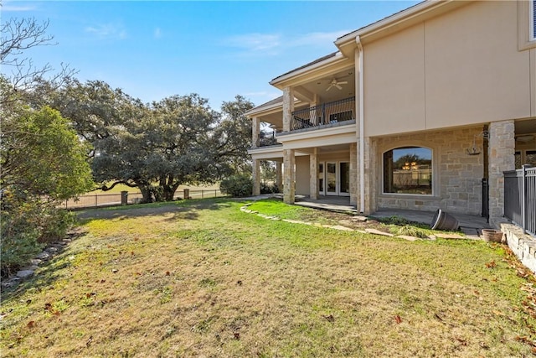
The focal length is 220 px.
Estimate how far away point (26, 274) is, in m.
3.94
